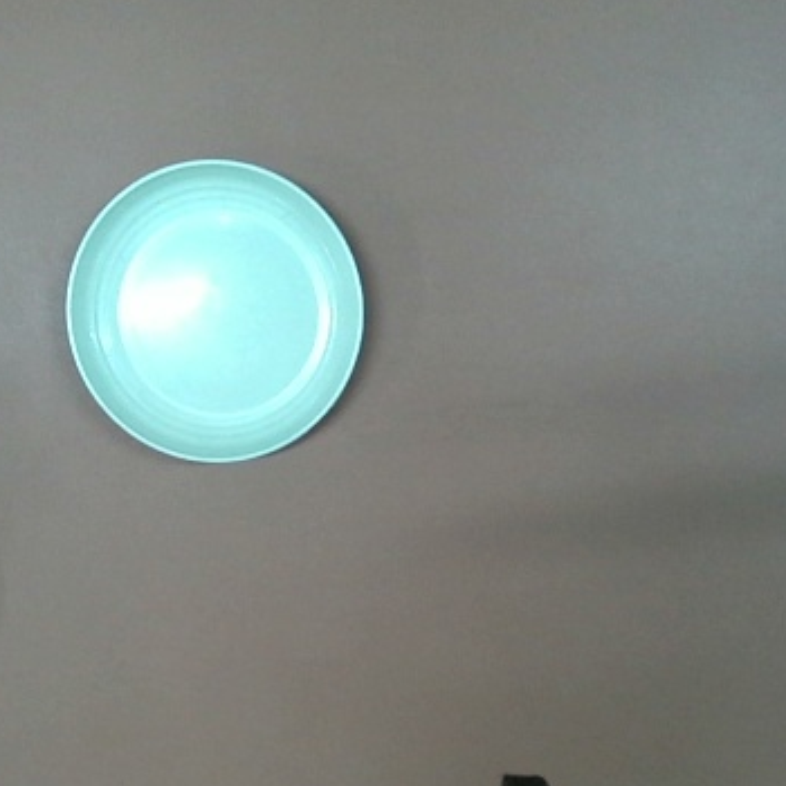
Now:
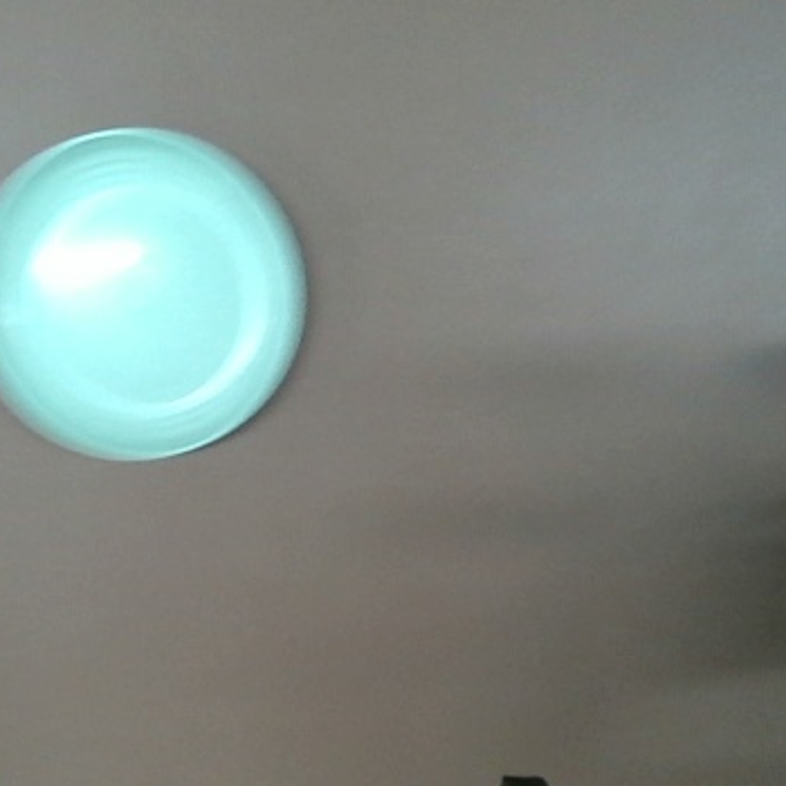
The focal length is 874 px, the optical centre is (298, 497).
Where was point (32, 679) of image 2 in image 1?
[150, 683]
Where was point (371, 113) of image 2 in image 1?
[415, 116]
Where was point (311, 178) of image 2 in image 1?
[365, 184]
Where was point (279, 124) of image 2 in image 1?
[331, 138]
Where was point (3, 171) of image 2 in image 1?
[85, 214]
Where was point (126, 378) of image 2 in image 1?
[213, 389]
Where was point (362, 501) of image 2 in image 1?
[446, 484]
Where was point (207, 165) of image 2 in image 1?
[269, 183]
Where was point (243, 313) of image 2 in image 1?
[315, 316]
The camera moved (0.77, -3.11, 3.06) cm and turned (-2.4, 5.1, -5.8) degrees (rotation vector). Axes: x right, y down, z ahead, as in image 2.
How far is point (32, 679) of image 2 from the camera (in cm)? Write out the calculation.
In image 1: (150, 683)
Lens distortion: small
Without the rotation = (150, 683) rotated by (2.4, -5.1, 5.8) degrees = (54, 628)
Parallax in y = 628 - 679 = -51 px
Pixels from centre = 628 - 497 = 131 px
Depth = (focal length * move down - pixels from centre * move ahead) / parallax = (874 * (-3.11) - 131 * 3.06) / (-51) = (-2718.14 - 400.86) / (-51) = -3119 / (-51) = 61.2 cm
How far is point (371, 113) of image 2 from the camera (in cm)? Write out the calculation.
In image 1: (415, 116)
Lens distortion: small
Without the rotation = (415, 116) rotated by (2.4, -5.1, 5.8) degrees = (378, 86)
Parallax in y = 86 - 113 = -27 px
Pixels from centre = 86 - 497 = -411 px
Depth = (focal length * move down - pixels from centre * move ahead) / parallax = (874 * (-3.11) - (-411) * 3.06) / (-27) = (-2718.14 - (-1257.66)) / (-27) = -1460.48 / (-27) = 54.1 cm
